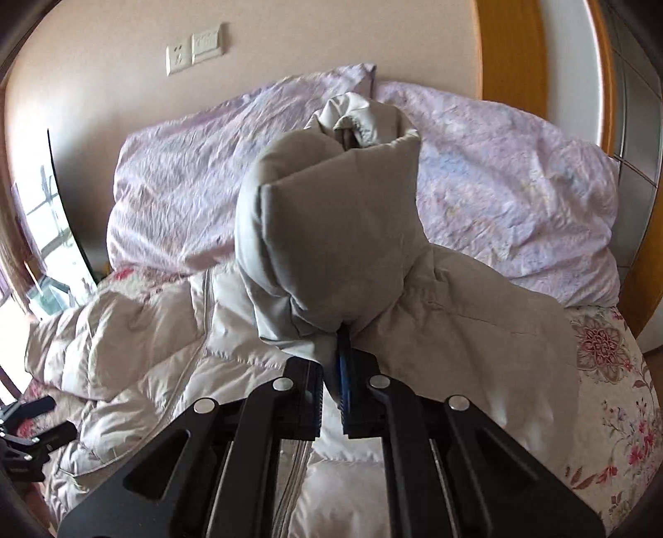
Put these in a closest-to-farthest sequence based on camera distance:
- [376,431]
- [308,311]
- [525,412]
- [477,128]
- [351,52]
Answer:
1. [376,431]
2. [308,311]
3. [525,412]
4. [477,128]
5. [351,52]

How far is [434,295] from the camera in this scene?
5.42 inches

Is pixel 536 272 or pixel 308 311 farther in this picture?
pixel 536 272

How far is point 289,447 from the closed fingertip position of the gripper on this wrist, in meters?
0.13

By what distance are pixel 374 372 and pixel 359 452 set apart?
5.46 inches

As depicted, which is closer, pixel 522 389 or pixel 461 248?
pixel 522 389

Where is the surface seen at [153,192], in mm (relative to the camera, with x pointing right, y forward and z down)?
(-371, 423, -161)

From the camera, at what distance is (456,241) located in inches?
12.51

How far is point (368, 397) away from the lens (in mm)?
74

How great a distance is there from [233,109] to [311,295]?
1.508 ft

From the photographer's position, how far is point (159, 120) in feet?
1.54

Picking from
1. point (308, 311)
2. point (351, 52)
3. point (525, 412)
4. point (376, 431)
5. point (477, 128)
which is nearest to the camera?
point (376, 431)

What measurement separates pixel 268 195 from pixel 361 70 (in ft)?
1.31

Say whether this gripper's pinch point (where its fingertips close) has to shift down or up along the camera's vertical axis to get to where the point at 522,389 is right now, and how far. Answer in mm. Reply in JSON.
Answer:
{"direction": "down", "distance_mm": 51}

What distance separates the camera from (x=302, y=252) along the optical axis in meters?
0.08

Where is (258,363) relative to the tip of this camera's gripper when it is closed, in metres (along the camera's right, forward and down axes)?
(-0.078, 0.122, 0.064)

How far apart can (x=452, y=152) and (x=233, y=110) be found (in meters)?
0.38

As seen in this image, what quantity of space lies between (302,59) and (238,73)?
14.2 cm

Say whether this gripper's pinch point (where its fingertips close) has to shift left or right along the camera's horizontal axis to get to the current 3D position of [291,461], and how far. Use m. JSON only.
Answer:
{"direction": "left", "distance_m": 0.034}

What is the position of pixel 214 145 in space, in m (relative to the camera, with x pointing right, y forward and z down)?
(-0.197, 0.362, -0.209)

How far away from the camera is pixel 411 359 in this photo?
0.13 metres

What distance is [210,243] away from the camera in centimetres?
38.0

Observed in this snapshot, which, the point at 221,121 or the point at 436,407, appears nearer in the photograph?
the point at 436,407

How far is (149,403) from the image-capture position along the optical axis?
195 mm

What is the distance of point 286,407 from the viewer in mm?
71

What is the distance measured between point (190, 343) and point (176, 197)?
0.971 ft

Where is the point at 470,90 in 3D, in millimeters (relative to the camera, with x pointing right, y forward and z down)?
(257, 329, -330)
